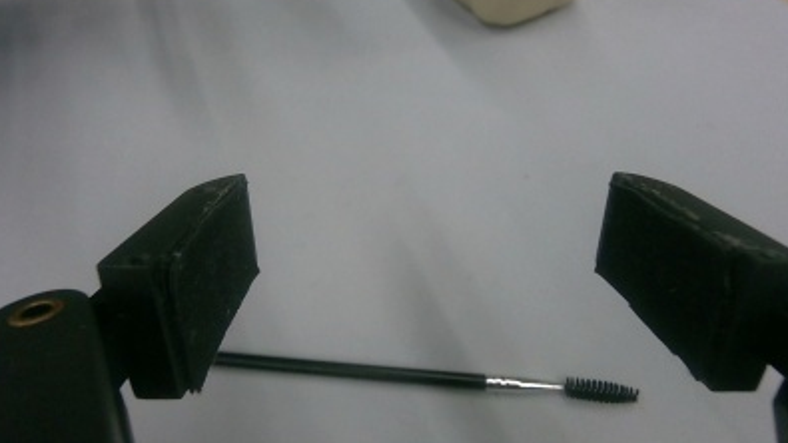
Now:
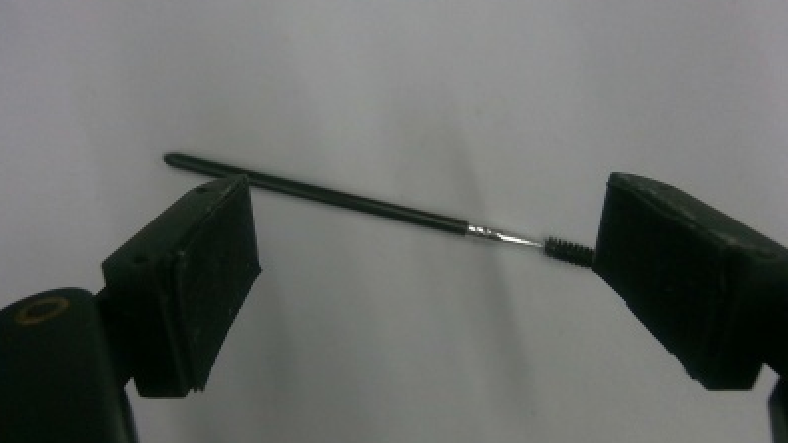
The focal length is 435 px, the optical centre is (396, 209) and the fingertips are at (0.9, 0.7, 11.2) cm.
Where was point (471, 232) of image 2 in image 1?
[491, 384]
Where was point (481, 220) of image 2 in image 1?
[499, 372]
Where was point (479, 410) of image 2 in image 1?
out of view
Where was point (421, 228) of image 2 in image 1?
[438, 388]
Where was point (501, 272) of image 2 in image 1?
[522, 419]
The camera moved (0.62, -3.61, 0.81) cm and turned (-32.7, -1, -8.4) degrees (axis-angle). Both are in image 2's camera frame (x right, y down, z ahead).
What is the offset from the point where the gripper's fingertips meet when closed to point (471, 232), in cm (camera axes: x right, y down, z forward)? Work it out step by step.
Match in image 1: (491, 384)
Lens distortion: small
With the camera's turn undone = (491, 384) rotated by (32.7, 1, 8.4) degrees = (486, 139)
Parallax in y = 139 − 232 = -93 px
Pixels from centre = 139 − 209 = -70 px
Depth = (focal length × move down − pixels from centre × move ahead) / parallax = (435 × (-3.61) − (-70) × 0.81) / (-93) = (-1570.35 − (-56.7)) / (-93) = -1513.65 / (-93) = 16.3 cm
Right of the camera = (x − centre x) × depth / focal length = (471 − 396) × 16.3 / 435 = 2.8 cm
Down from the camera = (y − centre y) × depth / focal length = (232 − 209) × 16.3 / 435 = 0.9 cm
Offset = (right, down, depth) − fingertips = (2.8, 0.9, 16.3) − (0.9, 0.7, 11.2) = (1.9, 0.2, 5.1) cm
Between the fingers? no
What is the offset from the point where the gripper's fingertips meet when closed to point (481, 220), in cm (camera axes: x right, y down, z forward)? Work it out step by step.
Match in image 1: (499, 372)
Lens distortion: small
With the camera's turn undone = (499, 372) rotated by (32.7, 1, 8.4) degrees = (496, 130)
Parallax in y = 130 − 220 = -90 px
Pixels from centre = 130 − 209 = -79 px
Depth = (focal length × move down − pixels from centre × move ahead) / parallax = (435 × (-3.61) − (-79) × 0.81) / (-90) = (-1570.35 − (-63.99)) / (-90) = -1506.36 / (-90) = 16.7 cm
Right of the camera = (x − centre x) × depth / focal length = (481 − 396) × 16.7 / 435 = 3.3 cm
Down from the camera = (y − centre y) × depth / focal length = (220 − 209) × 16.7 / 435 = 0.4 cm
Offset = (right, down, depth) − fingertips = (3.3, 0.4, 16.7) − (0.9, 0.7, 11.2) = (2.4, -0.3, 5.5) cm
Between the fingers? no
